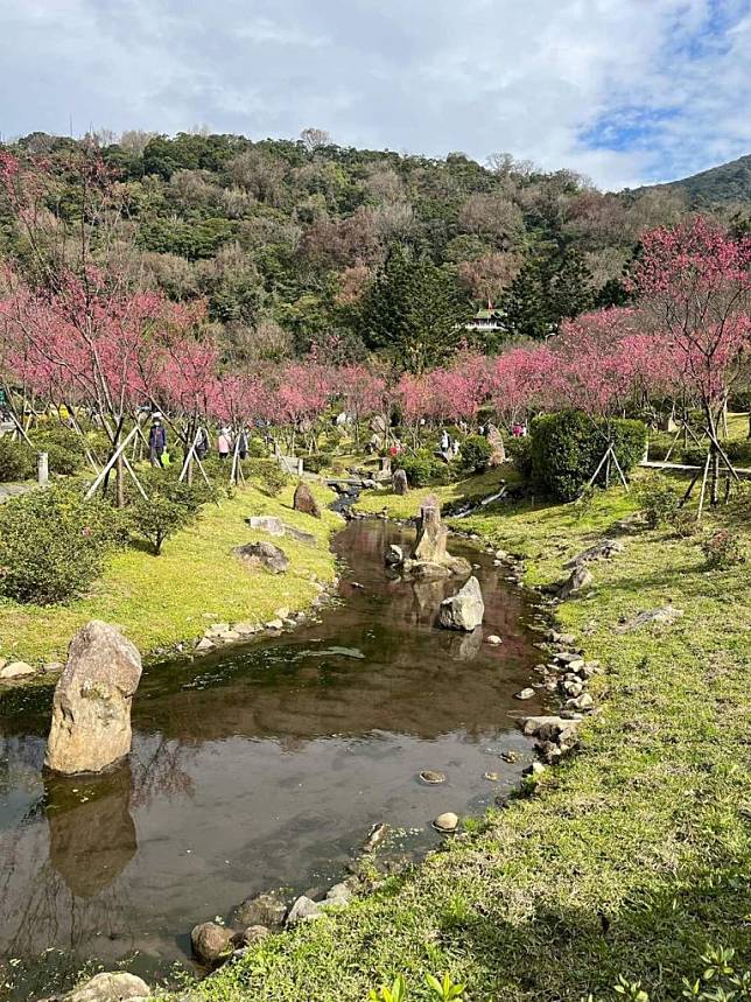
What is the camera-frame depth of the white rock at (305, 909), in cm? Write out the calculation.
Edge pixels: (287, 913), (321, 913)
Physical size across the view: about 32.2 cm
Size in pixels = 321 - 287 = 34 px
Focal length: about 690 px
Distance = focal length * physical size / size in pixels = 690 * 32.2 / 34 = 653.5 cm
